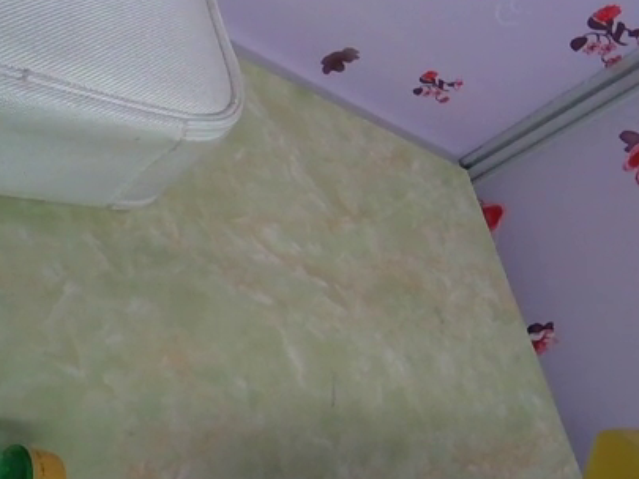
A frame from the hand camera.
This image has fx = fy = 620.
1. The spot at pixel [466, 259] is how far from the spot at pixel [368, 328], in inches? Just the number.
9
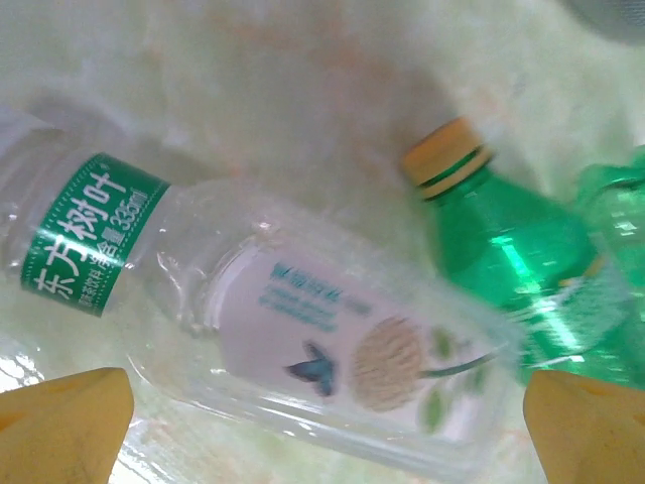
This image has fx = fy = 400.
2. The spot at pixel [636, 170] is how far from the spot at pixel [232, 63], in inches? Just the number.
7
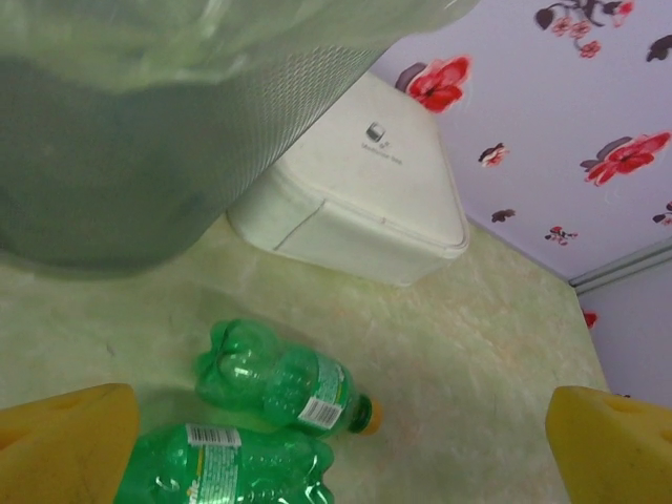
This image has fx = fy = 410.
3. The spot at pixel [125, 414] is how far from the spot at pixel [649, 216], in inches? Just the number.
35
